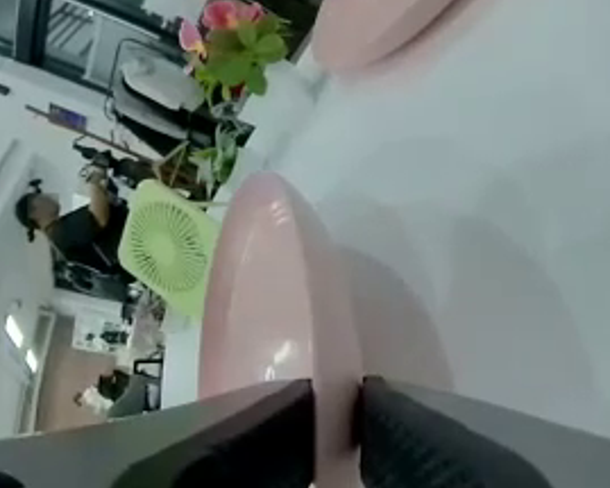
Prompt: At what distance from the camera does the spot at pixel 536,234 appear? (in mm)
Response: That's 148 millimeters.

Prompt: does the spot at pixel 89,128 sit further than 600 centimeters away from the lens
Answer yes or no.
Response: No

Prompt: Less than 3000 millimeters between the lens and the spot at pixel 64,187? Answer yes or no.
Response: No

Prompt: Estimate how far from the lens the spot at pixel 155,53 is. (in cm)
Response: That's 303.7 centimeters.

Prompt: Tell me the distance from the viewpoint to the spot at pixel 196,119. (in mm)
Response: Around 3406 millimeters.

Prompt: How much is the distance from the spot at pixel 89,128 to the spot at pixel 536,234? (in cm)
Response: Around 460.4 centimeters.

